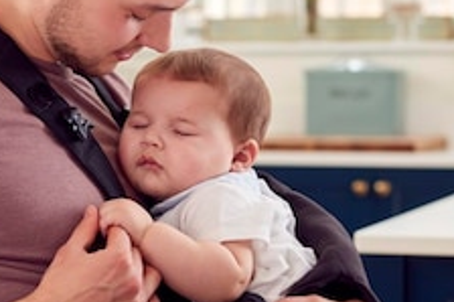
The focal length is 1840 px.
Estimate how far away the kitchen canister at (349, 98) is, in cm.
629.3
